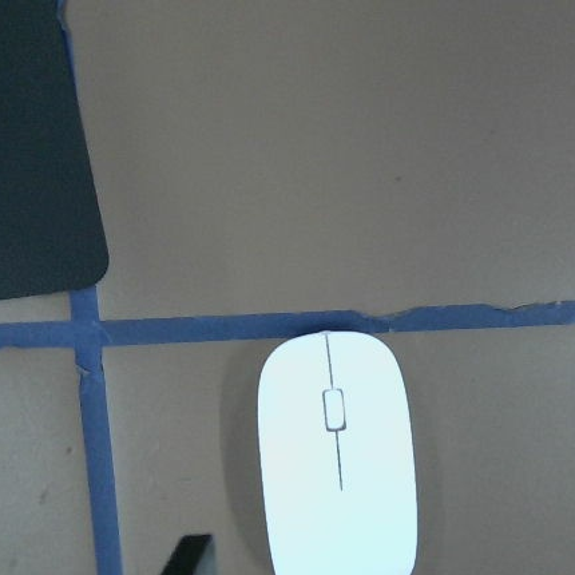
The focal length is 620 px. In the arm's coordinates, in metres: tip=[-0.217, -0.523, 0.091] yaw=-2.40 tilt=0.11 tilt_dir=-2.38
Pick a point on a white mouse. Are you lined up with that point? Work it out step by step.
White mouse: at (332, 415)
Where the gripper would land: (364, 454)
Offset right in the image ≈ -0.012 m
Offset up in the image ≈ 0.015 m
Image right, in the arm's axes = (cos(yaw), sin(yaw)) = (cos(-2.40), sin(-2.40)) = (-0.737, -0.675)
Image up, in the arm's axes = (-sin(yaw), cos(yaw)) = (0.675, -0.737)
Move = offset right × image right + offset up × image up = -0.012 × (-0.737, -0.675) + 0.015 × (0.675, -0.737) = (0.019, -0.003) m
New position = tip + move = (-0.217, -0.523) + (0.019, -0.003) = (-0.198, -0.526) m
Distance to move = √(0.019² + (-0.003)²) = 0.019 m
Lined up (within 0.02 m)? 0.019 < 0.02, so yes
